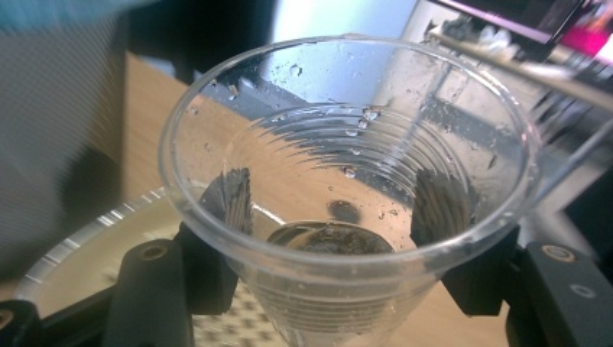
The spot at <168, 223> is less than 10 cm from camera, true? no
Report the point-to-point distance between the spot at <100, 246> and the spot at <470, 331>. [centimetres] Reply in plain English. About 38.4 cm.
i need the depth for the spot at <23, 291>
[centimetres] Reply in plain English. Somewhere near 14.9 cm.
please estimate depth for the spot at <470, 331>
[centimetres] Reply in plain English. It's 36.0 cm away.
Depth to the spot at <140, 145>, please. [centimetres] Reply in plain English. Around 43.6 cm.
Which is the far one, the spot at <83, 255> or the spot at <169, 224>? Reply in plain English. The more distant is the spot at <169, 224>.
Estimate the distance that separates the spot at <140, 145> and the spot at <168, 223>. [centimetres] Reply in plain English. Around 26.8 cm.
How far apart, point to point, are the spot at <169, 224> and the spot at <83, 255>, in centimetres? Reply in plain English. My estimate is 5.4 cm.
